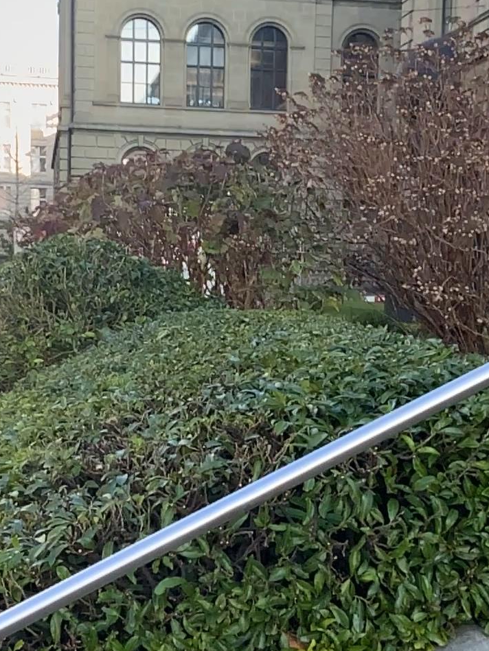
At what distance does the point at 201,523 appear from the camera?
7.98ft

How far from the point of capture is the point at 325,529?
2936 millimetres

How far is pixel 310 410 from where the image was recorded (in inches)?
136

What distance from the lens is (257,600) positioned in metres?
2.87

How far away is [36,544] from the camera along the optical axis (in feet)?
9.63

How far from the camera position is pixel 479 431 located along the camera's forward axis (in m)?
3.08
